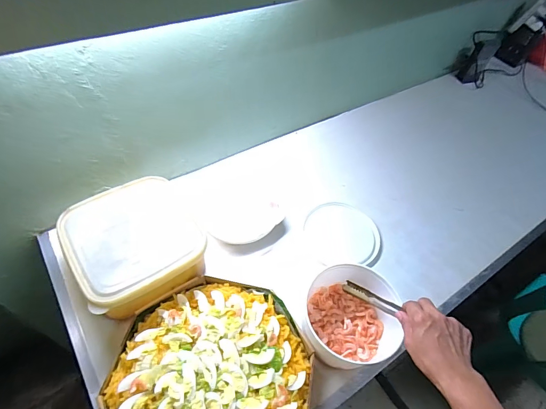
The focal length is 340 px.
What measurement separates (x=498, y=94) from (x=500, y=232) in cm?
64.0

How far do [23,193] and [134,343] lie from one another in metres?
0.332

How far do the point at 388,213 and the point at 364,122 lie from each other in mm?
360

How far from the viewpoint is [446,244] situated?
0.782 m

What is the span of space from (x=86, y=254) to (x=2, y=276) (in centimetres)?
29.3

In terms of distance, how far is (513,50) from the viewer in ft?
4.126

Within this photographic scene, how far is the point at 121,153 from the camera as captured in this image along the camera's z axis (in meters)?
0.656

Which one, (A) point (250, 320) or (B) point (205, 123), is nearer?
(A) point (250, 320)

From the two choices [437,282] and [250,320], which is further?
[437,282]

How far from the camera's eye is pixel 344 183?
0.863 m

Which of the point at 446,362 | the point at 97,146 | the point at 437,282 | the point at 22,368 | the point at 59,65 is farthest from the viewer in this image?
the point at 22,368

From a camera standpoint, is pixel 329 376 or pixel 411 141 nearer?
pixel 329 376

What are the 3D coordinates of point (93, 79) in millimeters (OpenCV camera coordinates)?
(-278, -194, 526)

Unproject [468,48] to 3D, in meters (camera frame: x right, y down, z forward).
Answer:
(0.651, -0.521, 1.131)

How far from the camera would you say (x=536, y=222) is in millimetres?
830

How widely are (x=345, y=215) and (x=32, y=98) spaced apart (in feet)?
2.033

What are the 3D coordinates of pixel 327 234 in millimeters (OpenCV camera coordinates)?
(121, 67, 751)

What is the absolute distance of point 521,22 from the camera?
118.8 centimetres

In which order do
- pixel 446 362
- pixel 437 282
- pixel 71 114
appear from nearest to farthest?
pixel 446 362 < pixel 71 114 < pixel 437 282

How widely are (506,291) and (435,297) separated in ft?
3.774

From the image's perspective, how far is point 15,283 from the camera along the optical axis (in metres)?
0.718

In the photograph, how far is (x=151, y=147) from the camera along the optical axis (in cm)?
69.3

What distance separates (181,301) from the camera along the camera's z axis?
577 mm
